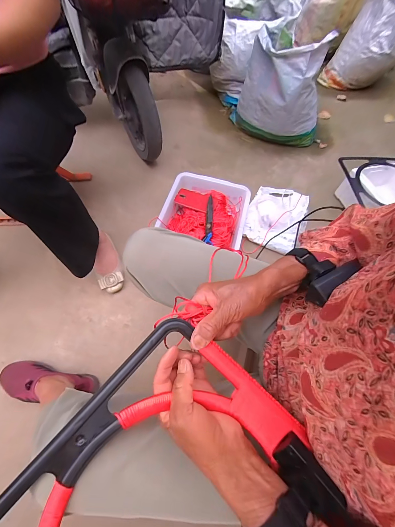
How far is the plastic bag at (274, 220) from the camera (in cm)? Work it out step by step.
Opposite edges: (290, 189), (267, 248)
Actual size ≈ 25.9 cm
Size in the image = √((290 - 267)² + (248 - 189)²) = 63 px
Focal length ≈ 230 px
Distance from the camera = focal length × actual size / size in the image = 230 × 25.9 / 63 = 94.6 cm
